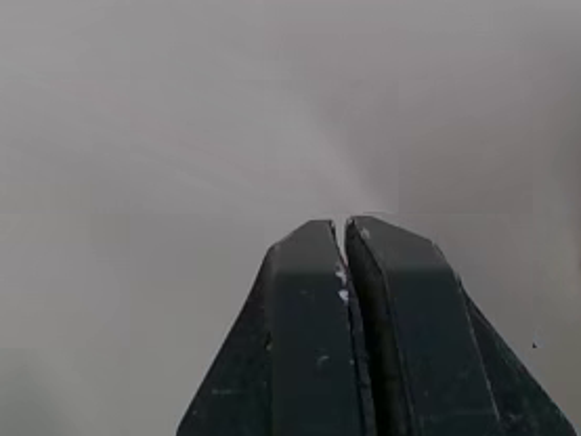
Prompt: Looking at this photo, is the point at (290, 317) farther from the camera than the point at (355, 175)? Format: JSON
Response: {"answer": false}

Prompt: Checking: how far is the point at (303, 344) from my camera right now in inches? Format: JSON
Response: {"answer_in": 3}

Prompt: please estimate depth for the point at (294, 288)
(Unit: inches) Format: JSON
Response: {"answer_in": 3}

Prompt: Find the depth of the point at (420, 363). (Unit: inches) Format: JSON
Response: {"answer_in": 3}

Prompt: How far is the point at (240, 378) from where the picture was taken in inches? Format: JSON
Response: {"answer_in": 3}

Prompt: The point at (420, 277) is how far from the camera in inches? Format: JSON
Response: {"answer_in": 3}

